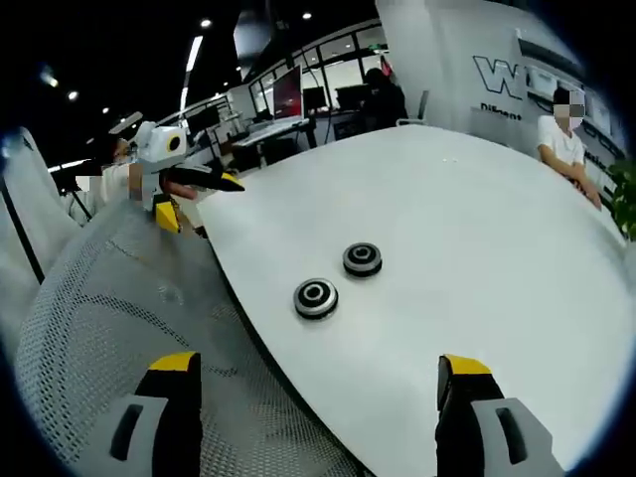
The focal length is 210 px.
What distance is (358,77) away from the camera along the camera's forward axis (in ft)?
7.751

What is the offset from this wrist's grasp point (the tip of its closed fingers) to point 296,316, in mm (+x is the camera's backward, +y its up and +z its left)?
(-75, -1, 28)

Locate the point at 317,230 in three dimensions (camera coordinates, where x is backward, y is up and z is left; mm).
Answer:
(-299, 32, 4)

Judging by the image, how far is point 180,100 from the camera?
2.763 meters

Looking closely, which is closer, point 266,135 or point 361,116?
point 266,135

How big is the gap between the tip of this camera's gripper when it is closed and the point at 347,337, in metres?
0.054

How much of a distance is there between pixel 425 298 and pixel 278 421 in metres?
0.171

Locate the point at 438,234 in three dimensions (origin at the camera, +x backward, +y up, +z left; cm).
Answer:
(-24.4, 2.5, -15.5)

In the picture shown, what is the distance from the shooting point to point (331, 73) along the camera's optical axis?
2.574 meters

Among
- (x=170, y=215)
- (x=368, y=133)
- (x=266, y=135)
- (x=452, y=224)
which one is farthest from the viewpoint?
(x=368, y=133)

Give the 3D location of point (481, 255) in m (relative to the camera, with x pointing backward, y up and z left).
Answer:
(-0.202, -0.004, -0.196)

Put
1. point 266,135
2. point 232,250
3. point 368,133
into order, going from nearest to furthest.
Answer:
point 232,250, point 266,135, point 368,133

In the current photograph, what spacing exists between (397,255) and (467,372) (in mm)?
173

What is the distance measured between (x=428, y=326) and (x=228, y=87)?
5.025 metres

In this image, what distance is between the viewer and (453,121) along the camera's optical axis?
1.485 m

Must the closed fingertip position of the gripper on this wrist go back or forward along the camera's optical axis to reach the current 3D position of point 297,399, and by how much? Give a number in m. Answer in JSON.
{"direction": "forward", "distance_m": 0.023}

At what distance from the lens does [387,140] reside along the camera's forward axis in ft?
2.014

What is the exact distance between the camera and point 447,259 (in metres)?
0.211

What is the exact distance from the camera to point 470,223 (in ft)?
0.811

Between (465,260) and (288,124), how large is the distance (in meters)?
0.677

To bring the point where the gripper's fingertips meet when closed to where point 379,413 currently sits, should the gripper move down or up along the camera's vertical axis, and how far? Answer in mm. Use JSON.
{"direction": "down", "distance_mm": 58}

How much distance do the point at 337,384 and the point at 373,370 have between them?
3.1 cm

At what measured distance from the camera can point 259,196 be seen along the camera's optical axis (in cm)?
43.4

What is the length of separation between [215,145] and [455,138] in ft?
10.616

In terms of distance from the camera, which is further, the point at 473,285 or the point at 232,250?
the point at 232,250

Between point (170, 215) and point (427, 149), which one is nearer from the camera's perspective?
point (170, 215)

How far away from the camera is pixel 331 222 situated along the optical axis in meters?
0.306
